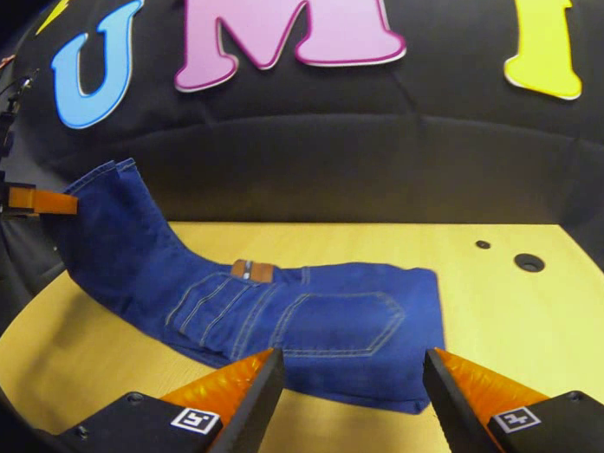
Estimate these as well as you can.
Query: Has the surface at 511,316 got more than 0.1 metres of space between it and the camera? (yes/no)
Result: Yes.
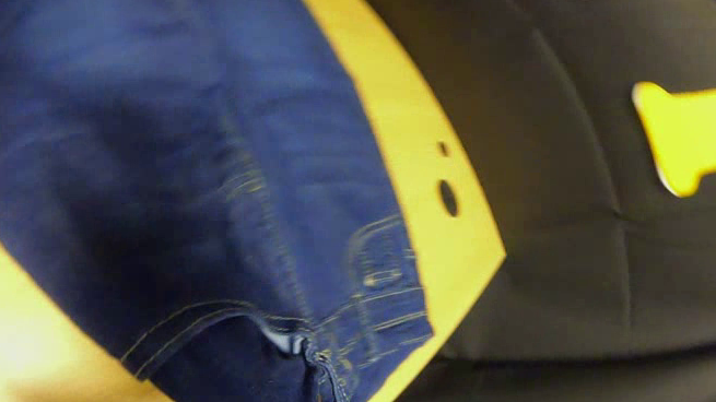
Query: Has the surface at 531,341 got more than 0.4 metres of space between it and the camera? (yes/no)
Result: Yes.
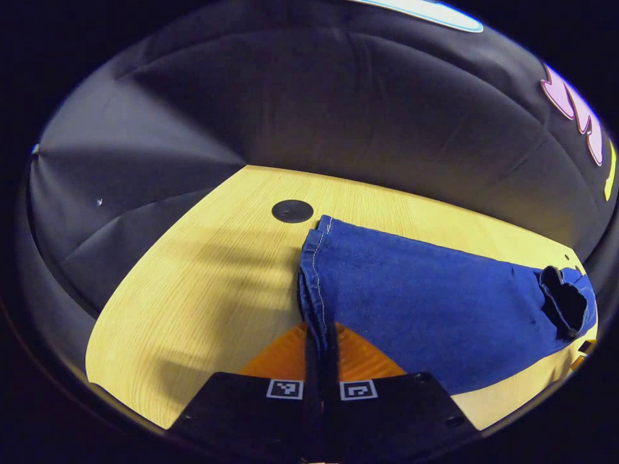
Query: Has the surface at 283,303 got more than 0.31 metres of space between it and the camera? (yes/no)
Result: No.
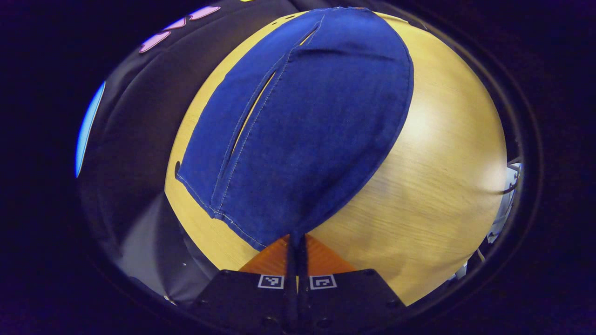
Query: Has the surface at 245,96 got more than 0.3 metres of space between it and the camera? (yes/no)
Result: No.
